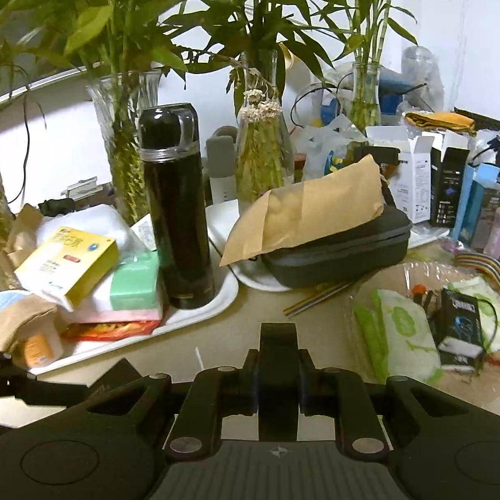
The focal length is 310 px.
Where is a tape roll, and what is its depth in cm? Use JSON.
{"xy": [278, 367], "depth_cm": 10.2}
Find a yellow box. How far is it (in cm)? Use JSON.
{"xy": [67, 264], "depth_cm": 29.5}
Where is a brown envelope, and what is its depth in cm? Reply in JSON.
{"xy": [311, 210], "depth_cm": 34.6}
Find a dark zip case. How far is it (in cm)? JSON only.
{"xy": [340, 252], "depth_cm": 35.8}
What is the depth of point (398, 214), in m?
0.395
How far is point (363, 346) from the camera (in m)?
0.304
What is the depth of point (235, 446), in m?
0.057
